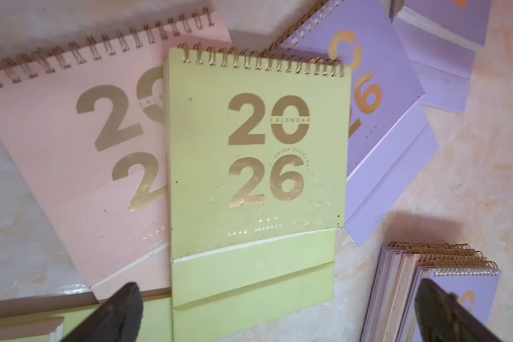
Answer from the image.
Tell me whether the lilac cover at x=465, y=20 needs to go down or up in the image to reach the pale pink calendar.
Down.
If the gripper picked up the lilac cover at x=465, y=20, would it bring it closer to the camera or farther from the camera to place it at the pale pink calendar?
Closer.
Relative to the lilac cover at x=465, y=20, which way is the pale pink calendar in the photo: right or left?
Left.
